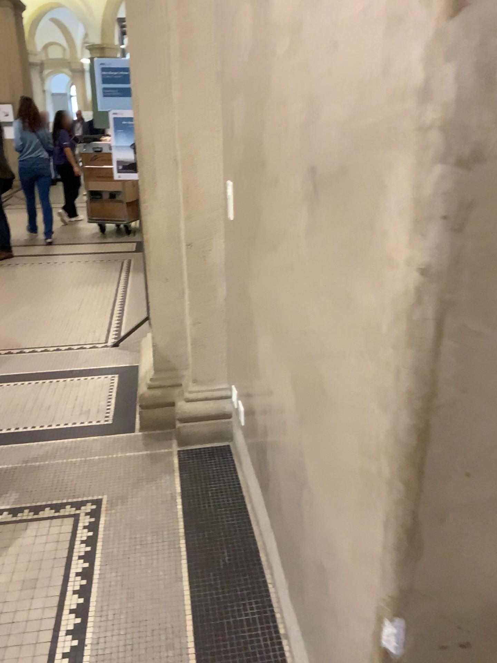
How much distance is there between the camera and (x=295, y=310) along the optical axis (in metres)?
1.26

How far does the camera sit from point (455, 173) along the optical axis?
59cm

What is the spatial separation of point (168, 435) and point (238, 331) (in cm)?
81

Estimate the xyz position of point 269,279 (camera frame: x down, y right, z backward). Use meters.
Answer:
(-0.14, 0.05, -1.53)

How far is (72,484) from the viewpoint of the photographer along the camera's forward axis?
238 centimetres

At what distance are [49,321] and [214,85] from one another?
108 inches

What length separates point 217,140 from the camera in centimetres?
225

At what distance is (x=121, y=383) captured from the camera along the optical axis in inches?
128

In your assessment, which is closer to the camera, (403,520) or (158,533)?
(403,520)

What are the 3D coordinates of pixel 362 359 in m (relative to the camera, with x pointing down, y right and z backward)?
(0.05, 0.17, -0.83)

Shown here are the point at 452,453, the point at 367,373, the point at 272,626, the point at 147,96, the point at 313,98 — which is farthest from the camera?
the point at 147,96

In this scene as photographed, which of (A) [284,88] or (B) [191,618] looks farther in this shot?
(B) [191,618]

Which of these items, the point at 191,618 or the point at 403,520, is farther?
the point at 191,618

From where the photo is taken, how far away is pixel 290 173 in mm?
1227

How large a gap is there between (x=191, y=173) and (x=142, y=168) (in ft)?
0.93

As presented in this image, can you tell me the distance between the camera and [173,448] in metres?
2.63

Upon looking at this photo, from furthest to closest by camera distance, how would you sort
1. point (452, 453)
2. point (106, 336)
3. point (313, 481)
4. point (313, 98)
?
point (106, 336), point (313, 481), point (313, 98), point (452, 453)

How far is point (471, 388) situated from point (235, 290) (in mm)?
1564

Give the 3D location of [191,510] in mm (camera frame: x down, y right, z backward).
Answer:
(722, -232, -2211)

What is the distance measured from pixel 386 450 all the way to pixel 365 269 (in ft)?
0.84

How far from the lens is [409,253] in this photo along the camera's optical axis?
657 millimetres

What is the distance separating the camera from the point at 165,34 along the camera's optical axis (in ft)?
7.30

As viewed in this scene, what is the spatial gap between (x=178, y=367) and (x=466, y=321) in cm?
216
